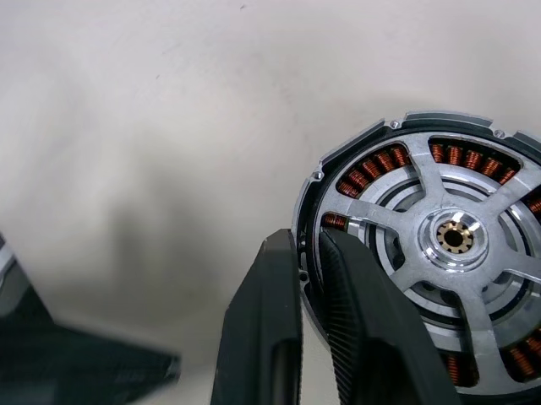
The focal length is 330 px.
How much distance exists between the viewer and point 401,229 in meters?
0.095

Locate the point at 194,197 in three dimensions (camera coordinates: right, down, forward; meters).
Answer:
(-0.032, -0.002, 0.151)

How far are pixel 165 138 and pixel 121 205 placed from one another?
0.128 feet

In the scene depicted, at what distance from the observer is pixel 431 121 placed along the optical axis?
106 millimetres

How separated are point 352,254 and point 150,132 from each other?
0.131m

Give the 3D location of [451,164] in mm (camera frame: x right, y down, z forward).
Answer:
(58, -12, 103)

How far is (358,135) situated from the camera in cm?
10.5

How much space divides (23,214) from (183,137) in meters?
0.095

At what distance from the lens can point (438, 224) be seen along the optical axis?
0.306 feet

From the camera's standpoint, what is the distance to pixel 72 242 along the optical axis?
159 millimetres

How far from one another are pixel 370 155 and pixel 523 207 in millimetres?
45

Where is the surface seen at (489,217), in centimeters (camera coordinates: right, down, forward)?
(6.2, 0.4, 9.2)

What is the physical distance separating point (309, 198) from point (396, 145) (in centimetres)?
3.3

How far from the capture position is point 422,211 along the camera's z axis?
0.095 m

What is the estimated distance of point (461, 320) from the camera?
0.089m

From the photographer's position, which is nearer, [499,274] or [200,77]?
[499,274]

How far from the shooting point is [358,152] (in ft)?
0.352

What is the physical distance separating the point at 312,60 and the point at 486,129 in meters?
0.089

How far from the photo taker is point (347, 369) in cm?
6.6

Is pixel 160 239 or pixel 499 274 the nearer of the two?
pixel 499 274

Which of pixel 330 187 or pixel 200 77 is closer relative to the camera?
pixel 330 187
